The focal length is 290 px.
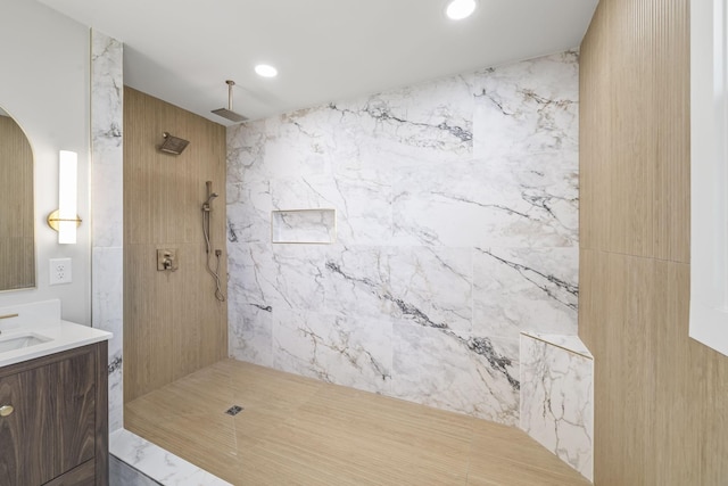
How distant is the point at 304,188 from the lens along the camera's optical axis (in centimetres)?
267

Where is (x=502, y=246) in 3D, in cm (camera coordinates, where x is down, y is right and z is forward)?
(2, 93, 197)

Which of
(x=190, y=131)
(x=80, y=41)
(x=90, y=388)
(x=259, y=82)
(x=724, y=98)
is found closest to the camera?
(x=724, y=98)

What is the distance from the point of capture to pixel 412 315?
2252mm

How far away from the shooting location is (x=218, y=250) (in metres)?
2.98

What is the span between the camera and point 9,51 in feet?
4.51

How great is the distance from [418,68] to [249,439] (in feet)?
8.82

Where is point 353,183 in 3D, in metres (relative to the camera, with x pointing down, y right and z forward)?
(-0.49, -0.09, 2.45)

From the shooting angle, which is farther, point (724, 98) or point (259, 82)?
point (259, 82)

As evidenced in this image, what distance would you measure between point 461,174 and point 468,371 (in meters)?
1.39

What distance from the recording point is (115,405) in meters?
1.74

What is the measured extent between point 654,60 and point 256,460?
250 cm

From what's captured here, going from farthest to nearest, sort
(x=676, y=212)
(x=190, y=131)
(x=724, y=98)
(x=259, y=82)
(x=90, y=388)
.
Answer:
(x=190, y=131) → (x=259, y=82) → (x=90, y=388) → (x=676, y=212) → (x=724, y=98)

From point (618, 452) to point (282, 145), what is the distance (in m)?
2.98

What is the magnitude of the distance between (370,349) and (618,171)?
6.41ft

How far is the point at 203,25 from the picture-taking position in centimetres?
162

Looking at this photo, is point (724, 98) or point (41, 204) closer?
point (724, 98)

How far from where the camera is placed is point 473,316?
6.73ft

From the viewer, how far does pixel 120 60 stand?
1.76 meters

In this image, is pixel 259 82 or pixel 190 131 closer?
pixel 259 82

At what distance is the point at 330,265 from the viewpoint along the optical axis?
8.43 feet

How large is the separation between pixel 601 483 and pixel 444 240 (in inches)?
58.2

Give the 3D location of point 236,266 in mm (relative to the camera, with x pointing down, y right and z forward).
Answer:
(247, -1322, 3037)
